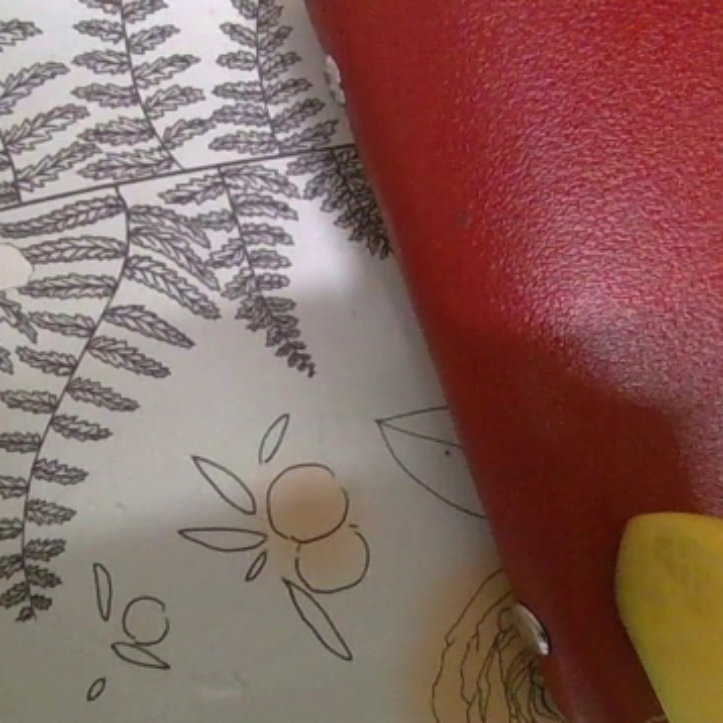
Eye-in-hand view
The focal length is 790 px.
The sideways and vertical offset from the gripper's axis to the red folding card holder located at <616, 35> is 1.5 in to the right and 2.2 in up.
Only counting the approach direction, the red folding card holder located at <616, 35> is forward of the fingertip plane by 0.9 in.
